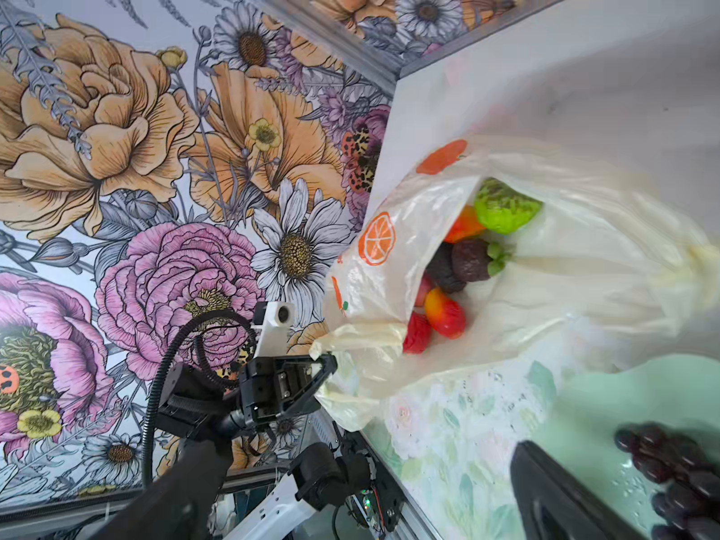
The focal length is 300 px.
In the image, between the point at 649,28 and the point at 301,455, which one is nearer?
the point at 649,28

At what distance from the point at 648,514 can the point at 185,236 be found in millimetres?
761

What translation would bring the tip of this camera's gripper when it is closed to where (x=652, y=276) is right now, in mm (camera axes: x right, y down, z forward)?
(170, -51, 82)

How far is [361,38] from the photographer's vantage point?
2.244ft

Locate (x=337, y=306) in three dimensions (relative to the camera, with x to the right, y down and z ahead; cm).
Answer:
(-3.0, 4.7, 40.4)

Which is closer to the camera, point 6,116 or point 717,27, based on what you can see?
point 717,27

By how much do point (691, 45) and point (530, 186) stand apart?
244mm

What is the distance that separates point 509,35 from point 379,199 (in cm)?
34.4

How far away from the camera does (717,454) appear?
0.225 m

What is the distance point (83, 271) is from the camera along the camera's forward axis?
557mm

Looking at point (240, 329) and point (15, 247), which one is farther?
point (240, 329)

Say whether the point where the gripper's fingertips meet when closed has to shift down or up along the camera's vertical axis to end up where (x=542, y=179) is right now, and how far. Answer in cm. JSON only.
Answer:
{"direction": "up", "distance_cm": 11.5}

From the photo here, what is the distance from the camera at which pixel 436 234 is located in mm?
295

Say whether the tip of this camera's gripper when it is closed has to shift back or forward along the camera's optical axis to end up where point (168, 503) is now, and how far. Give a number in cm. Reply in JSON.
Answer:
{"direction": "back", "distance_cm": 2.3}

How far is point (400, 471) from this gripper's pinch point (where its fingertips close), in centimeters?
49.9

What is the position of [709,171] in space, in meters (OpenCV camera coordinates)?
(0.304, -0.080, 0.263)

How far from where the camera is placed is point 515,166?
0.759ft

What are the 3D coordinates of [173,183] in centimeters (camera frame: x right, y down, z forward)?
(-35.9, -15.5, 59.8)

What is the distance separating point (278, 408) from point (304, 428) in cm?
57.5

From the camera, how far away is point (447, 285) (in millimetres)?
438

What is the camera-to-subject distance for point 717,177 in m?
0.258

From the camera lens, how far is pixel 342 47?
69.0cm

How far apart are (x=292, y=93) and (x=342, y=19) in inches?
6.66

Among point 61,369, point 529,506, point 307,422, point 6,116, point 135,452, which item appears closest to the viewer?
point 529,506

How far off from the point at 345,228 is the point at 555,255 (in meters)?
0.523

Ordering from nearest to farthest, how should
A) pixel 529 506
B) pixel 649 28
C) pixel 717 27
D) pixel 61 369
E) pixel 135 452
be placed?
pixel 529 506 < pixel 717 27 < pixel 649 28 < pixel 61 369 < pixel 135 452

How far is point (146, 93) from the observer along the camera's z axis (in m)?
0.555
